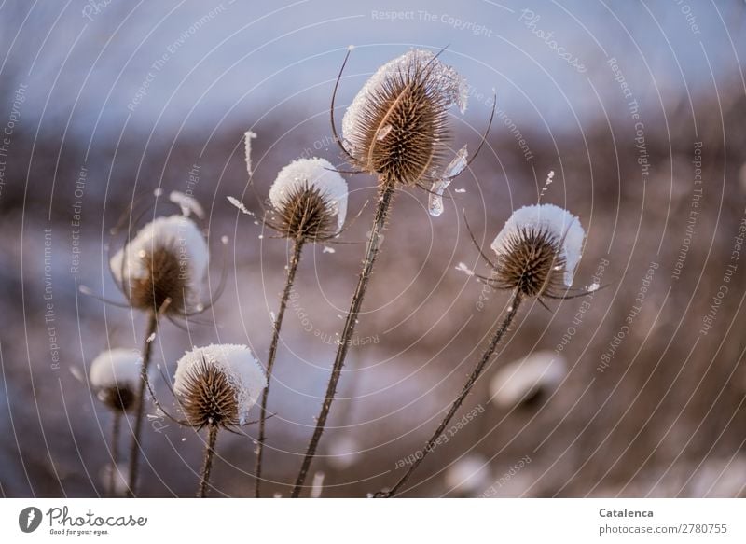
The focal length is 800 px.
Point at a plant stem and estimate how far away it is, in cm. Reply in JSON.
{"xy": [349, 327], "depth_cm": 42.7}
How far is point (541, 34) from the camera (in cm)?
52.0
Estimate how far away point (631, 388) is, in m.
0.578
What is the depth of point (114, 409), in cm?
47.5
